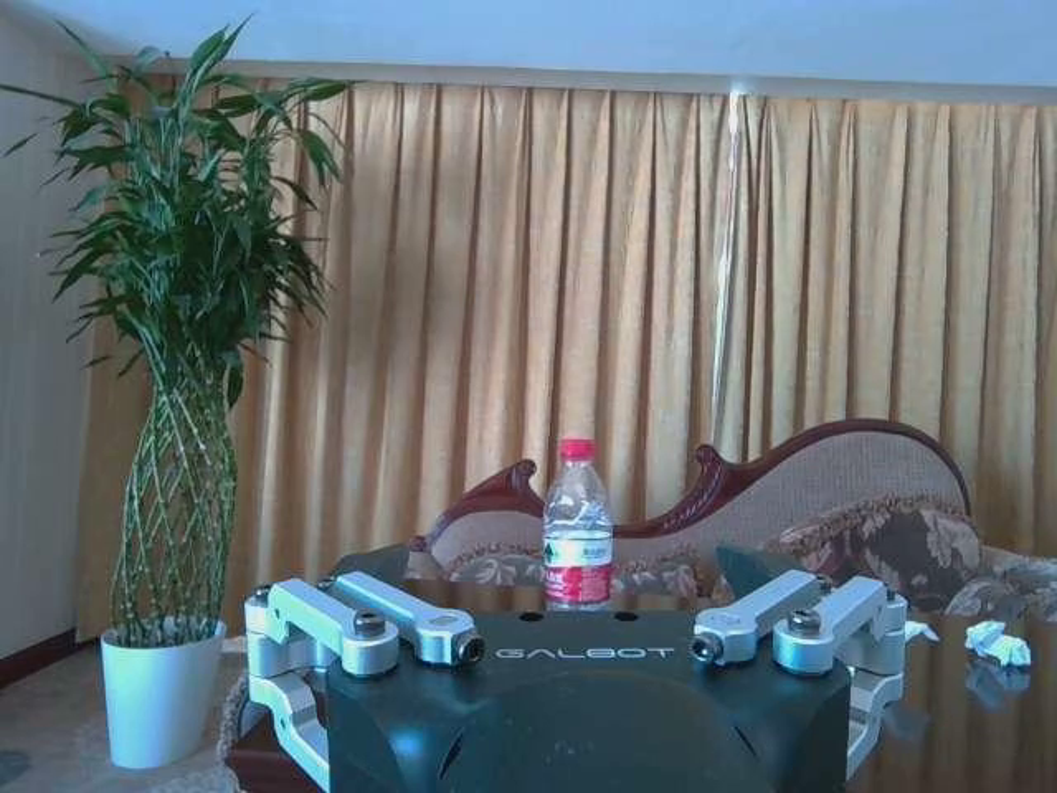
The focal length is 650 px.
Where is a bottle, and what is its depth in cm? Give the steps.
Position in the image: (575, 529)
Edges: (544, 523), (613, 523)
Size in the image = 613 − 544 = 69 px
Actual size ≈ 6.4 cm
Depth = focal length × actual size / size in the image = 650 × 6.4 / 69 = 60.3 cm
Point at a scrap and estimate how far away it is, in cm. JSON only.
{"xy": [995, 641], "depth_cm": 66.3}
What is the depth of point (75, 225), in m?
2.504
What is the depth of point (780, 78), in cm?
245.3
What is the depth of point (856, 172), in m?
2.613
